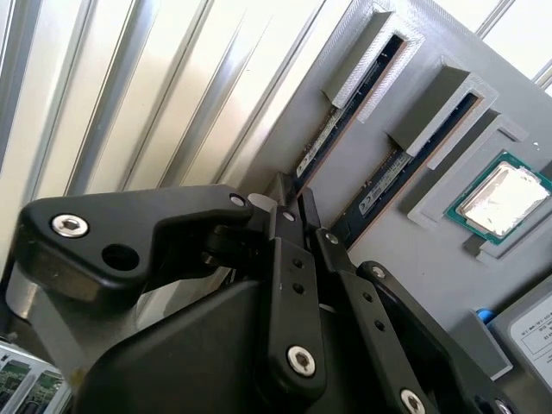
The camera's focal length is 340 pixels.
Operator: I'd like the distance from the camera to the green board near x=505, y=194.
Robot: 153 millimeters
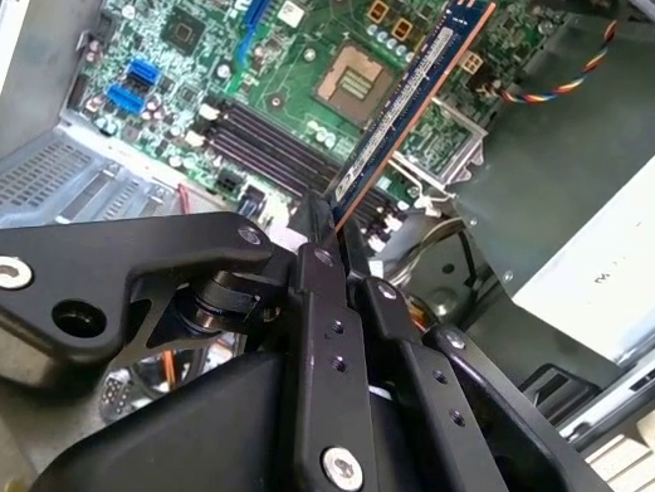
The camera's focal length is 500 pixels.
Operator: I'd like the distance from the camera to the ram near x=412, y=96.
Robot: 136 millimeters
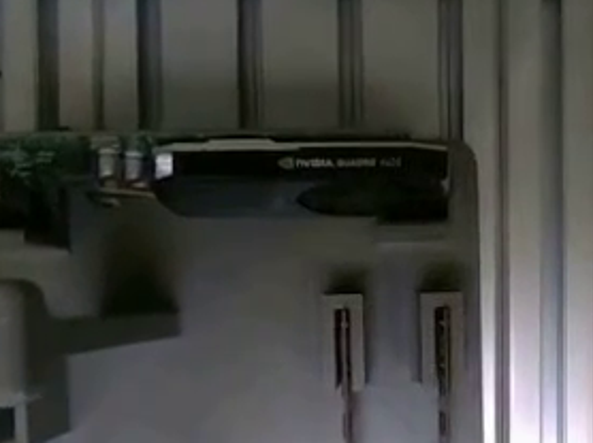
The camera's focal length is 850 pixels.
Operator: I'd like the distance from the camera to the grey tray near x=246, y=437.
Robot: 322 millimeters
